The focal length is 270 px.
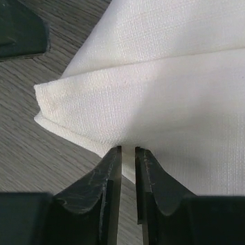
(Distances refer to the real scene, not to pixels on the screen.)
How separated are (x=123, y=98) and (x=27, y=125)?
0.08 m

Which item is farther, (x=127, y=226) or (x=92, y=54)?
(x=127, y=226)

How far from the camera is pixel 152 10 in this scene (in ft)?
0.43

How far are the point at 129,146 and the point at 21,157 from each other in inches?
3.37

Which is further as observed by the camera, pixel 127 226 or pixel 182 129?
pixel 127 226

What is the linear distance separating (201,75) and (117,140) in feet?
0.18

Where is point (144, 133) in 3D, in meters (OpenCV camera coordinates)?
(0.011, 0.006, 0.140)

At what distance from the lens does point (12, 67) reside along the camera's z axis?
185 mm

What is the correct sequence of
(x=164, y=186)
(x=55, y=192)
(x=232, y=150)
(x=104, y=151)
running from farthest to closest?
(x=55, y=192), (x=104, y=151), (x=232, y=150), (x=164, y=186)

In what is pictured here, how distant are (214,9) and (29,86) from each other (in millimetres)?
122

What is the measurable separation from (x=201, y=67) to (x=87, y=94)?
0.193 feet

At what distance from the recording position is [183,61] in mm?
130

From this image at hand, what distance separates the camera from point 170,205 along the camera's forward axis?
7.3cm

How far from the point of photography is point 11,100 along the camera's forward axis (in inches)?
7.39

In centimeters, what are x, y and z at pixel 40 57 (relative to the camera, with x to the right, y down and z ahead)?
(-5.2, -4.1, 17.6)

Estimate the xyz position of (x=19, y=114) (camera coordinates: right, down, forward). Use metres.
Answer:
(-0.069, -0.005, 0.186)

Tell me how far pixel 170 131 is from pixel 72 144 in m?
0.07

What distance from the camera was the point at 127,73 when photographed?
13.6 centimetres

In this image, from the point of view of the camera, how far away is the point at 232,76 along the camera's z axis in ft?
0.41

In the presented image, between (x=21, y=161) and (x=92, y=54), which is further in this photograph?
(x=21, y=161)

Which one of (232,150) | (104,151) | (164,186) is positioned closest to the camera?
(164,186)

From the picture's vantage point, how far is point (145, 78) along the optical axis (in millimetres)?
134

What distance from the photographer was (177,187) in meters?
0.09
